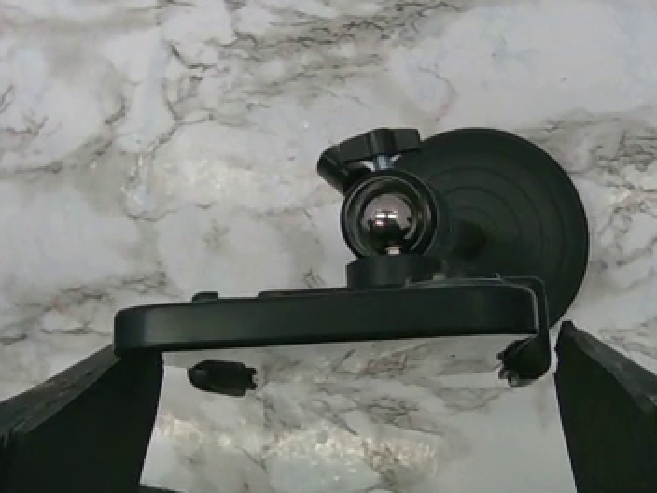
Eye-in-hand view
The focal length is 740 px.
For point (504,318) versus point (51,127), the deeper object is point (51,127).
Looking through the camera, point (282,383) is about 39.0 centimeters away.
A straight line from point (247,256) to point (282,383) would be 7.0 centimeters long.
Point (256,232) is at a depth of 40.0 centimeters.
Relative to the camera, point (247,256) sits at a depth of 40.0 centimeters.
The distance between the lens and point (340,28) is 39.1 centimeters.
